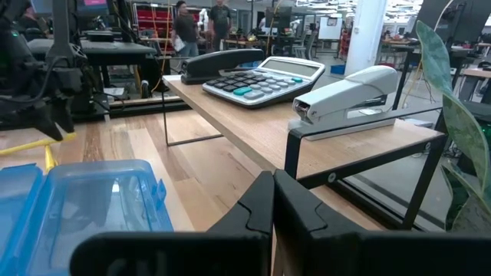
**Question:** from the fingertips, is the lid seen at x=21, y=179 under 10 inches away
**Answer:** no

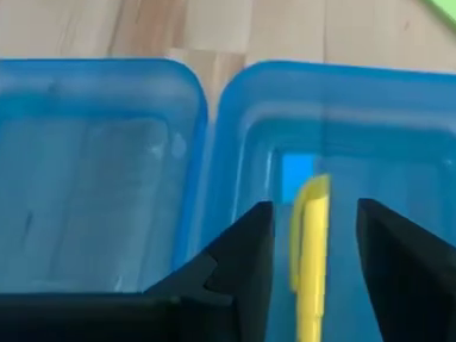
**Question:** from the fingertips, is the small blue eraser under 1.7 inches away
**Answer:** no

